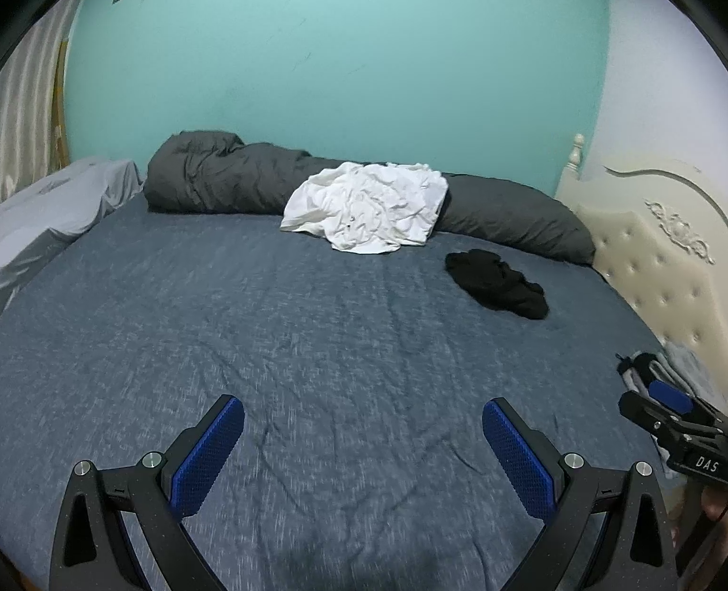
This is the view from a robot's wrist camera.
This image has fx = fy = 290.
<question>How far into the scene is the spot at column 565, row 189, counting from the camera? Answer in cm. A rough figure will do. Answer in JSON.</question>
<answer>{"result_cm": 107}</answer>
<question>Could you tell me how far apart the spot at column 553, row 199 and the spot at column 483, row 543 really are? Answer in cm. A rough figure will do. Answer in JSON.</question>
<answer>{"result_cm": 126}</answer>
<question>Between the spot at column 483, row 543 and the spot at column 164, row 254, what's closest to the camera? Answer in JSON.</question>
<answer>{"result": "spot at column 483, row 543"}</answer>
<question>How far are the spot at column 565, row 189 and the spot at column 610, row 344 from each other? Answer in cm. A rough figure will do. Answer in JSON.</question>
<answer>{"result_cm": 80}</answer>
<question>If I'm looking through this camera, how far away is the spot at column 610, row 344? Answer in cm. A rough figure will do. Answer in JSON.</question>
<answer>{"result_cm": 63}</answer>
